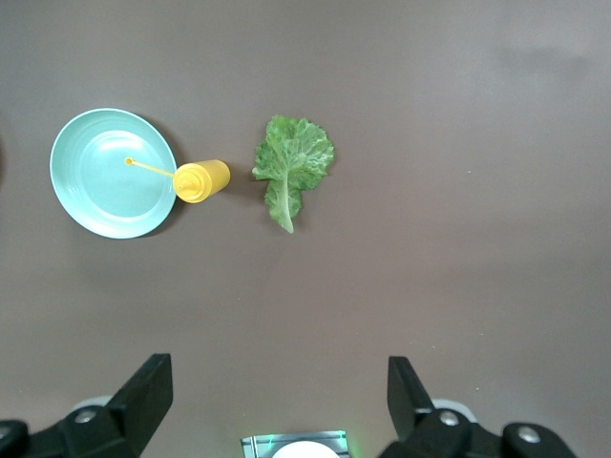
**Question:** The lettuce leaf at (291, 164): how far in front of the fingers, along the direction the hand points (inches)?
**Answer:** 16.2

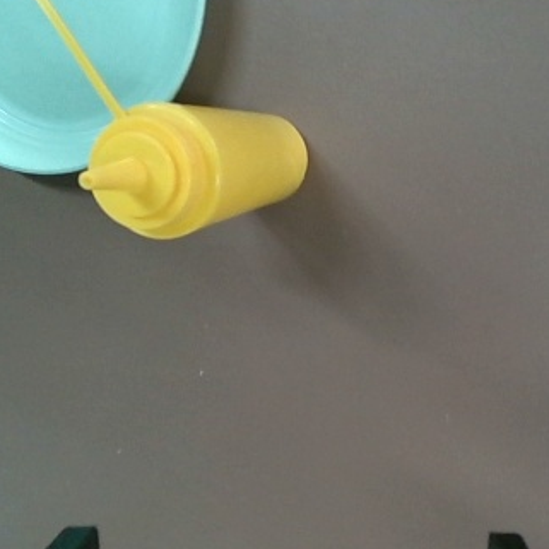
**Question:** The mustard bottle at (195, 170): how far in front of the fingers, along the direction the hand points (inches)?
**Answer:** 2.7

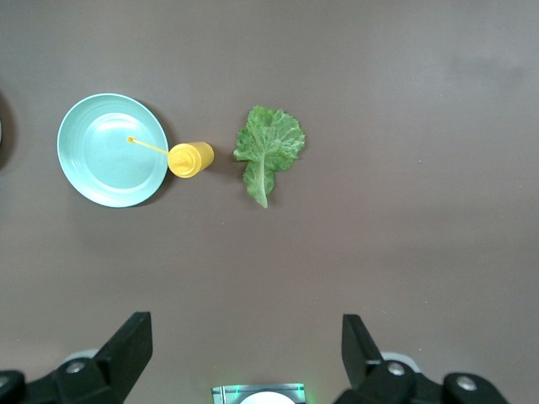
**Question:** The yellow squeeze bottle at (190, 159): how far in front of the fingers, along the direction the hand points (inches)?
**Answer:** 11.7

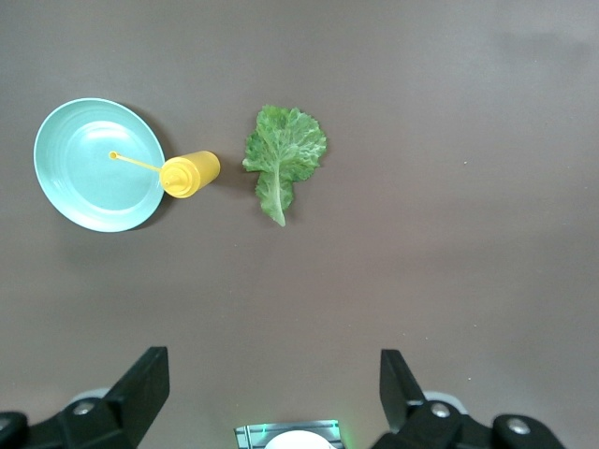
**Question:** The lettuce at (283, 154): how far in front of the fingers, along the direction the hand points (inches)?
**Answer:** 15.2

